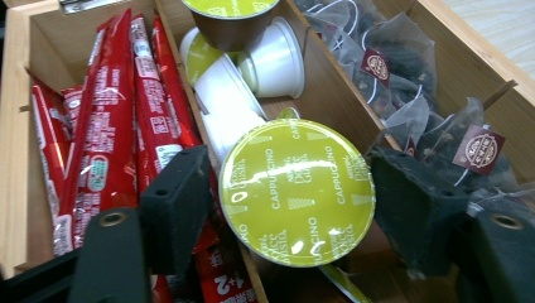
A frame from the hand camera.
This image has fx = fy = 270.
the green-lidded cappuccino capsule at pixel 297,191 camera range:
3.3 inches
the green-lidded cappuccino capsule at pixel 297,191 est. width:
1.9 inches
